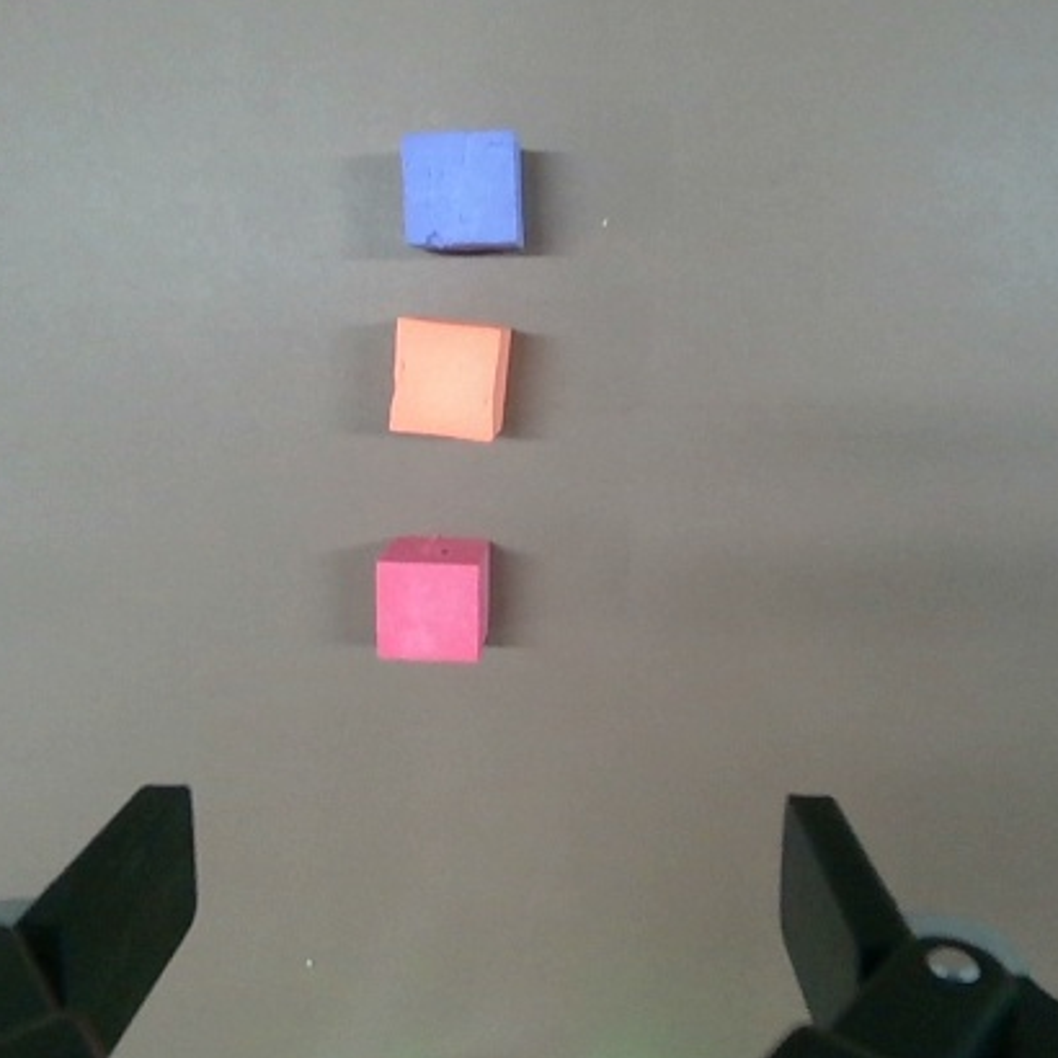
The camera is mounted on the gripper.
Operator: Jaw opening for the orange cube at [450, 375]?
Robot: Close to 2.4 inches.
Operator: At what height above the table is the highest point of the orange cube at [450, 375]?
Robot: It reaches 2.4 inches.
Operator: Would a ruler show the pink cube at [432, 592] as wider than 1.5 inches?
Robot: Yes.
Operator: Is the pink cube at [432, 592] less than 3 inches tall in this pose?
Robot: Yes.
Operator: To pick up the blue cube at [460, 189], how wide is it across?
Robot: 2.5 inches, roughly.
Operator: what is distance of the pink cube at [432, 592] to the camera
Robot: Depth: 22.9 inches.
